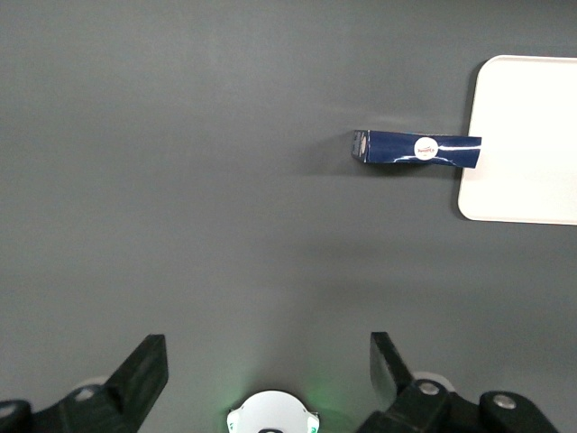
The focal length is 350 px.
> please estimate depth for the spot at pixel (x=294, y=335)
632mm
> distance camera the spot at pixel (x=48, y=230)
570mm
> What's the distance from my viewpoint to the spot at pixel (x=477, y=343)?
628mm
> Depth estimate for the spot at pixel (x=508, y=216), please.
574mm
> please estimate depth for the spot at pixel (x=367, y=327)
624mm
